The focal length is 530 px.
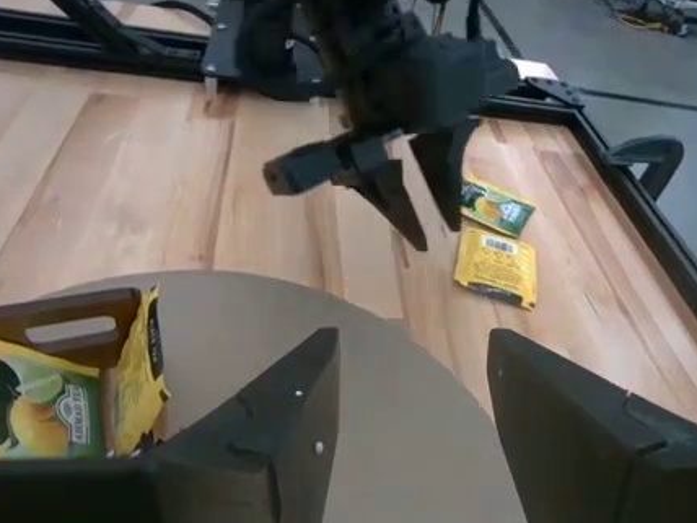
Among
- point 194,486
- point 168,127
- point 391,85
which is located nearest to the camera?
point 194,486

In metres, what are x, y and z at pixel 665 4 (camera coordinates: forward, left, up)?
(3.811, -2.373, 1.926)

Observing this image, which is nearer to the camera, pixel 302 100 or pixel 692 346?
pixel 692 346

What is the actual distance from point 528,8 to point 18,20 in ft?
12.683

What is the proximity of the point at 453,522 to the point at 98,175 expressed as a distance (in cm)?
36.2

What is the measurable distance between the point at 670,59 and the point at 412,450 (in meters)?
4.044

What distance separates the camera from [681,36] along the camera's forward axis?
3834 millimetres

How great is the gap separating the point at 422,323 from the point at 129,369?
195 mm

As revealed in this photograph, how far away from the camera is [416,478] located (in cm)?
28.9

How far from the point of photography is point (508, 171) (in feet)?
1.750

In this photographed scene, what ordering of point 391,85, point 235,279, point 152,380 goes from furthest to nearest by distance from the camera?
point 235,279
point 391,85
point 152,380

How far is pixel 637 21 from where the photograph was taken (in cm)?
385.3

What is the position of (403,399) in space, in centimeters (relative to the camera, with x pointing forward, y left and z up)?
(32.2, -3.4, -8.5)

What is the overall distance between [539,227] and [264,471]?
0.460 meters

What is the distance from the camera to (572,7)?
3.899 m

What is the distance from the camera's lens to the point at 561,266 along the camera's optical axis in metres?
0.439

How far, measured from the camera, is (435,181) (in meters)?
0.372

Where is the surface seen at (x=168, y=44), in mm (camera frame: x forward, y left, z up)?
(571, 192, 232)

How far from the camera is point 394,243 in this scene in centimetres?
42.8

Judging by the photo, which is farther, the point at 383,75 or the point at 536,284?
the point at 536,284

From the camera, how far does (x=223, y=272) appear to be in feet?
1.221

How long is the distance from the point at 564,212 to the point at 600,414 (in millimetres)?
468

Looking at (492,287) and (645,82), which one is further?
(645,82)
